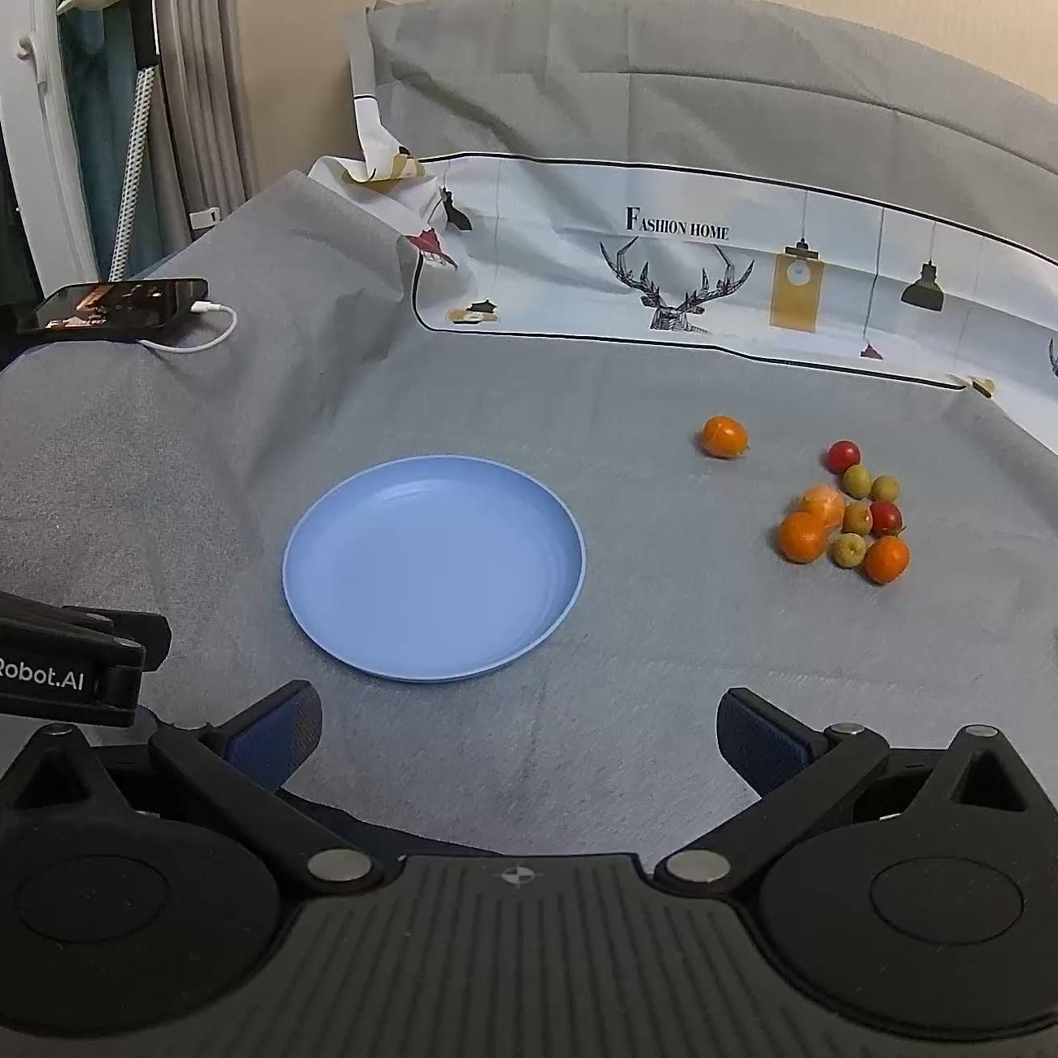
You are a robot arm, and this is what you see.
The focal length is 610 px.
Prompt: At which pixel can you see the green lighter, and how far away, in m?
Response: No green lighter in view, so I can't say.

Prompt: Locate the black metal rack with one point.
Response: No black metal rack in view, so I can't say.

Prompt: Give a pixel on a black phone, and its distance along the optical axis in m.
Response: x=114, y=303, 0.36 m

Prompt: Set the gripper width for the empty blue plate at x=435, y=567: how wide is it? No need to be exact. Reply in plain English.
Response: The empty blue plate at x=435, y=567 is approximately 0.20 m in width.

